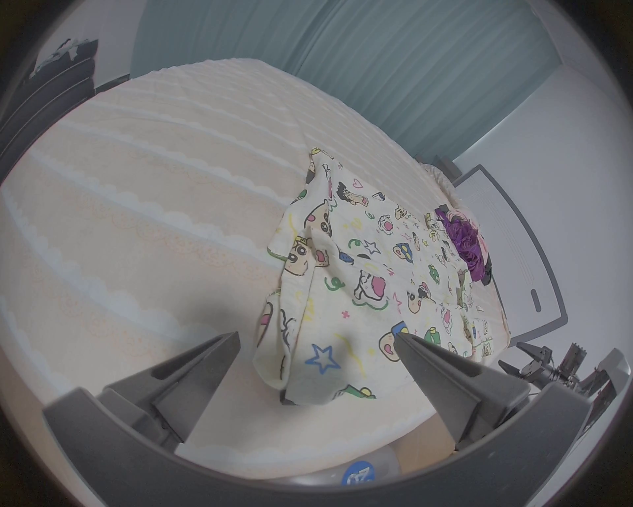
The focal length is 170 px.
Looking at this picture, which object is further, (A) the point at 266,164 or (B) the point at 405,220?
(B) the point at 405,220

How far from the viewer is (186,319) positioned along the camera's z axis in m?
0.091

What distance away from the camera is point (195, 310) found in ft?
0.320

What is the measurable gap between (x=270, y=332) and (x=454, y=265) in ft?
1.733

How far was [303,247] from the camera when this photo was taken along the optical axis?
162mm

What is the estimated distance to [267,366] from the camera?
0.331 ft

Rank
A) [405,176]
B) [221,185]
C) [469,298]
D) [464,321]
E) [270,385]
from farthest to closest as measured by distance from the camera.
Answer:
[405,176], [469,298], [464,321], [221,185], [270,385]

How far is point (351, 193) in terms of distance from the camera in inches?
11.04

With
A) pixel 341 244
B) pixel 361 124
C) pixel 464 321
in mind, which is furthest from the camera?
pixel 361 124

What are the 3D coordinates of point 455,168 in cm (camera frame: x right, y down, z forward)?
(144.0, -87.6, 133.3)

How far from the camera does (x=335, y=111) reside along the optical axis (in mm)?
598

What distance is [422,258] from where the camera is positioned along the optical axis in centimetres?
32.1

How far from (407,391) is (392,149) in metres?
1.018

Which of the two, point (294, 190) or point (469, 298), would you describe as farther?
point (469, 298)

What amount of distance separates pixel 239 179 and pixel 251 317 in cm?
14.6

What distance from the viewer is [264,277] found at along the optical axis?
0.444 ft

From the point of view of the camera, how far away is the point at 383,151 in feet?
2.052

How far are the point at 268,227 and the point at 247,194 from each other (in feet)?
0.151

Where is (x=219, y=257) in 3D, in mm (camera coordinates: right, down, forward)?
(-76, 3, 124)

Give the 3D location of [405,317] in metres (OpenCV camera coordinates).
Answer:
(0.109, 0.078, 0.186)

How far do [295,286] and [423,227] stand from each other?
399 mm

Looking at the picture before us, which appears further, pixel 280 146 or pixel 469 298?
pixel 469 298
